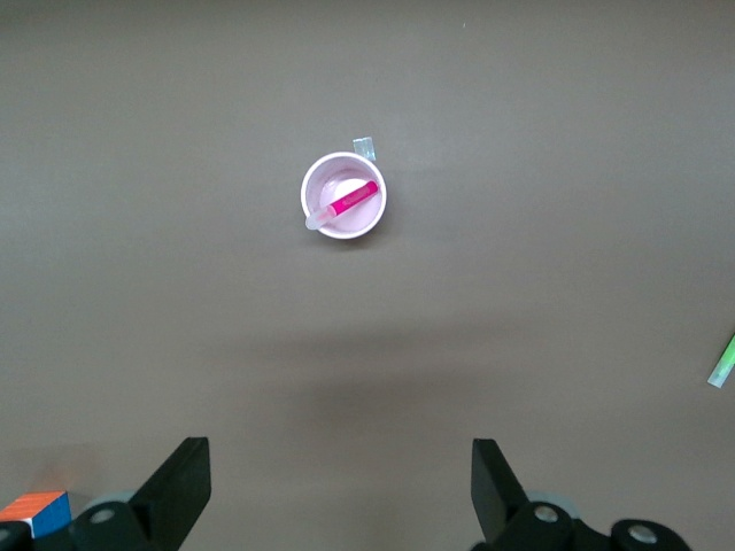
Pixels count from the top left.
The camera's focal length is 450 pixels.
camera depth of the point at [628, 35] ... 530 mm
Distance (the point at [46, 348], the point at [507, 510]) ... 674 mm
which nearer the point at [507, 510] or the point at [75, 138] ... The point at [507, 510]
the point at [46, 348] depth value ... 593 mm
